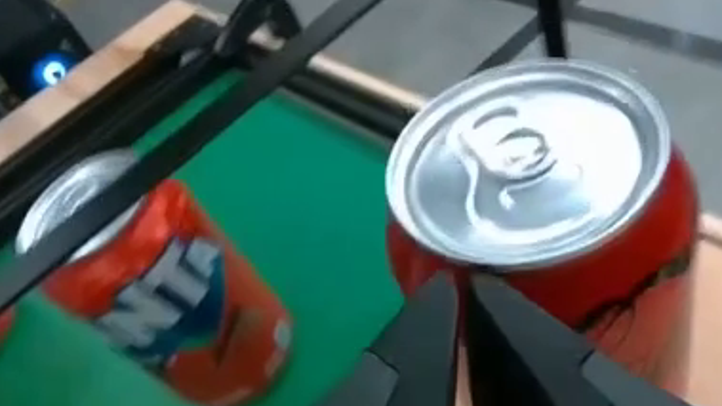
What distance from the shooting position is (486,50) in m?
1.753

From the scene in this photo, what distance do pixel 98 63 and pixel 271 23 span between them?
197 millimetres

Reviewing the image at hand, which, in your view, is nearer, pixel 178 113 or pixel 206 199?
pixel 206 199

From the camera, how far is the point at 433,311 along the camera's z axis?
85 mm

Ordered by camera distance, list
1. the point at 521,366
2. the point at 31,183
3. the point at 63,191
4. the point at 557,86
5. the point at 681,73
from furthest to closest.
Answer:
the point at 681,73 > the point at 31,183 > the point at 63,191 > the point at 557,86 > the point at 521,366

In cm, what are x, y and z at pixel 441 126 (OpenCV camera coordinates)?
(1.7, -1.6, 12.6)

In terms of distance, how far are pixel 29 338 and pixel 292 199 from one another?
0.178 metres

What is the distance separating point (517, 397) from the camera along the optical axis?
7.3 centimetres

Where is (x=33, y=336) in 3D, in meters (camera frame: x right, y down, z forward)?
(-0.196, 0.080, 0.388)

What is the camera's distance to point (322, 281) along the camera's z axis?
0.337 m

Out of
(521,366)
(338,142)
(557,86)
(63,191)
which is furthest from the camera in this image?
(338,142)

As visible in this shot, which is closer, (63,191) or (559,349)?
(559,349)

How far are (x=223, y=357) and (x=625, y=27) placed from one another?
165.2cm

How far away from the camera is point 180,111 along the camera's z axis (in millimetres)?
500

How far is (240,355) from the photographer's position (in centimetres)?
27.9

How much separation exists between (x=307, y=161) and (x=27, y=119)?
1.068ft

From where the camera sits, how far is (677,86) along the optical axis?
141.9cm

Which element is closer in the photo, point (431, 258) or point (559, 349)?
point (559, 349)

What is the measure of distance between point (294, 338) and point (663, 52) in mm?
1508

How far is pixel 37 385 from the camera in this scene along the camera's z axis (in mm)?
361

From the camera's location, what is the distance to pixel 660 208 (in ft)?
0.351

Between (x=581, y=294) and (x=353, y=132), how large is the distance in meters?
0.311

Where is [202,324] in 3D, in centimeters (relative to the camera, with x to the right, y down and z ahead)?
(-6.3, 4.9, 25.8)
